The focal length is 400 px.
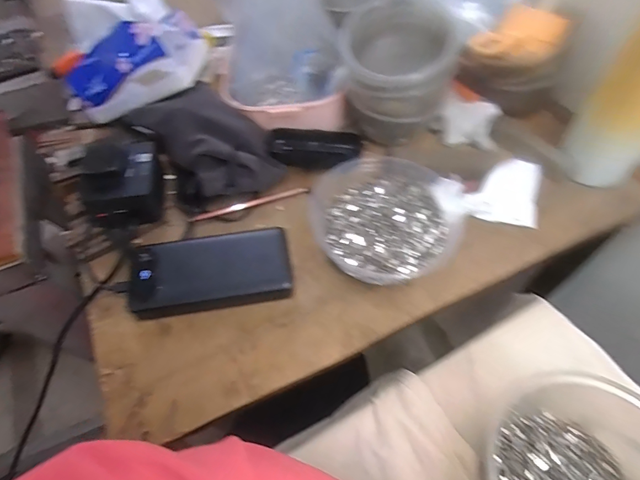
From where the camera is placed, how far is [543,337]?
0.388m

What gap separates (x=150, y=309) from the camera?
35.9 cm

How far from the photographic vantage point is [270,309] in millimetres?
375

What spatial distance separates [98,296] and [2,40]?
2.341 m

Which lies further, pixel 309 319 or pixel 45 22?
pixel 45 22

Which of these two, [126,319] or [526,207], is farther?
[526,207]

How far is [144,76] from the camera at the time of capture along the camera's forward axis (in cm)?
43.0

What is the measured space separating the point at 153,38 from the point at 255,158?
15.7cm

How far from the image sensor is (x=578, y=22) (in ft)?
1.442

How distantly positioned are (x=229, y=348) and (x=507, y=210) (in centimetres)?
31.3

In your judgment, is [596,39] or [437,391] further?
[596,39]

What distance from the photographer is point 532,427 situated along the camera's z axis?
330mm

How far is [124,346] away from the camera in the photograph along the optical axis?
14.13 inches

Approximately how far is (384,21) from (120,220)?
1.155 ft

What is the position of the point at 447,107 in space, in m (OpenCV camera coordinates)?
(0.142, -0.148, 0.468)

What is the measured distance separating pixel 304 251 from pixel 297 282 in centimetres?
3.3

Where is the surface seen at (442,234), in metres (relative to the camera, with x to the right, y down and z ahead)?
(0.112, -0.005, 0.379)

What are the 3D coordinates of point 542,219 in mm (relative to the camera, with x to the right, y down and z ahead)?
(231, -21, 435)

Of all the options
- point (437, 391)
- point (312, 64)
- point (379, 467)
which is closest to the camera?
point (379, 467)

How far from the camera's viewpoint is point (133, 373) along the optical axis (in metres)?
0.341

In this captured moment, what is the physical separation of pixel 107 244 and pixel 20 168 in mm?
273

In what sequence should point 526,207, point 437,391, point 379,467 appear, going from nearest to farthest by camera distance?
1. point 379,467
2. point 437,391
3. point 526,207

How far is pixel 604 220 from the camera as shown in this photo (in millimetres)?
440
